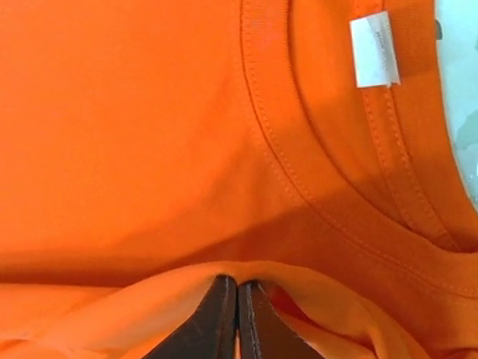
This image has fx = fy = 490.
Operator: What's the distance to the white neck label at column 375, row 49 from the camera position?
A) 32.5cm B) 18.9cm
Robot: B
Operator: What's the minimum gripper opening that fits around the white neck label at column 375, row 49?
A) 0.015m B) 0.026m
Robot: A
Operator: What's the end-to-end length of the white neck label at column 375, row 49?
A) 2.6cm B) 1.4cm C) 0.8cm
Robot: A
